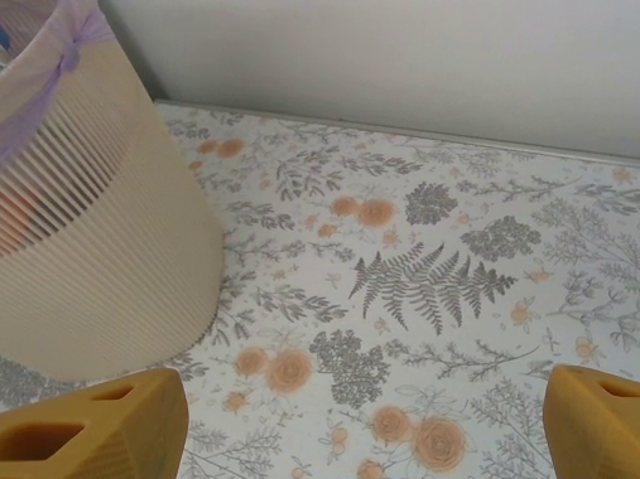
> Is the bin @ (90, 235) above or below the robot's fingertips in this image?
above
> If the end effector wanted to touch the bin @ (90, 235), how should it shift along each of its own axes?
20.3 cm left; 10.7 cm down; 25.4 cm forward
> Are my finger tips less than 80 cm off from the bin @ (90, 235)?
yes
